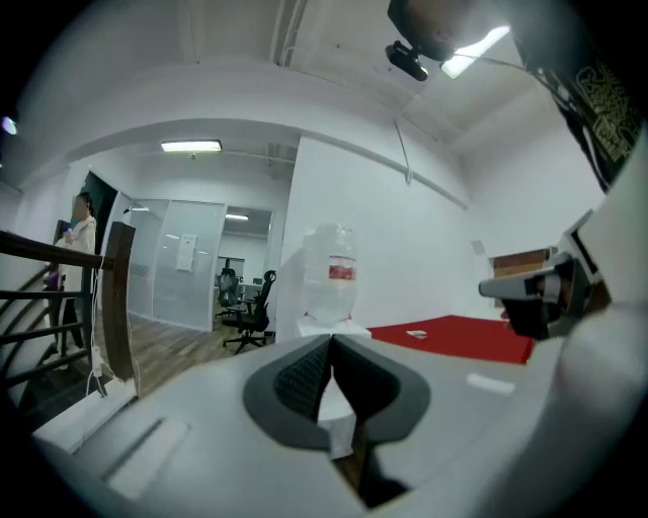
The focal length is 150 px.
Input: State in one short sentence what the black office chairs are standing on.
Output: The black office chairs are standing on a wood-look floor.
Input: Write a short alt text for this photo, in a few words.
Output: Fisheye gripper view of a white-walled office
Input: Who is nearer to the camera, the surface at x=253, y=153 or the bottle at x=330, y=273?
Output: The bottle at x=330, y=273.
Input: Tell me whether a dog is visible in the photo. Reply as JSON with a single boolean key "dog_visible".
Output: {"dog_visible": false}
